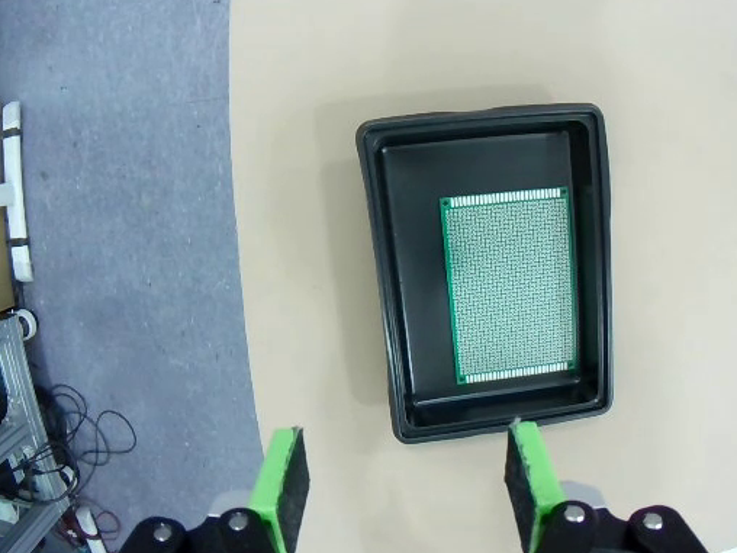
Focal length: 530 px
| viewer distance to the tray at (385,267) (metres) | 0.286 |
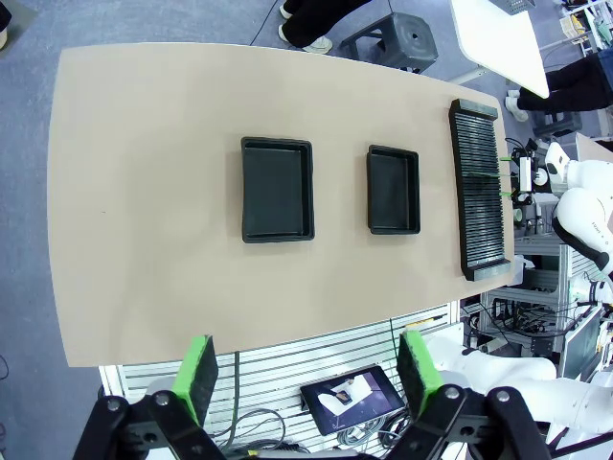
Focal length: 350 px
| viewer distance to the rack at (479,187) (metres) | 0.861 |
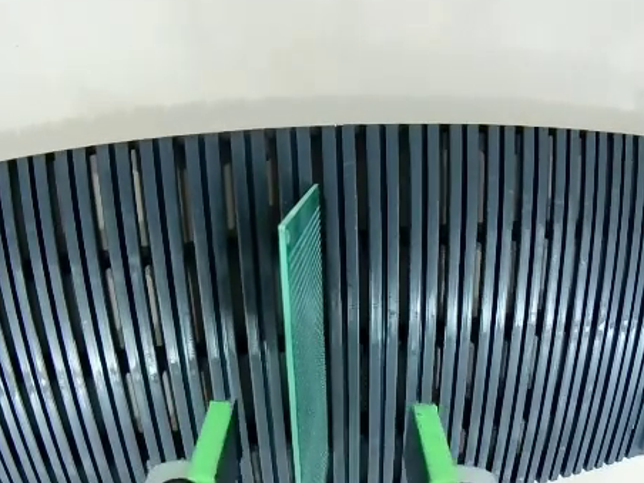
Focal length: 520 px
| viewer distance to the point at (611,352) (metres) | 0.222 |
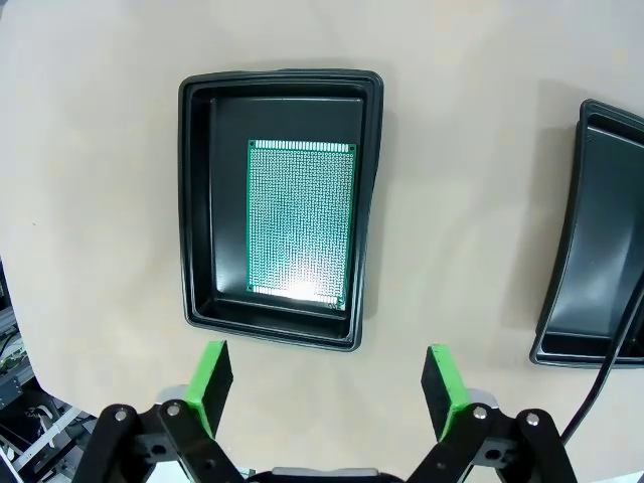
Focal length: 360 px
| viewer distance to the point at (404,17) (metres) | 0.211 |
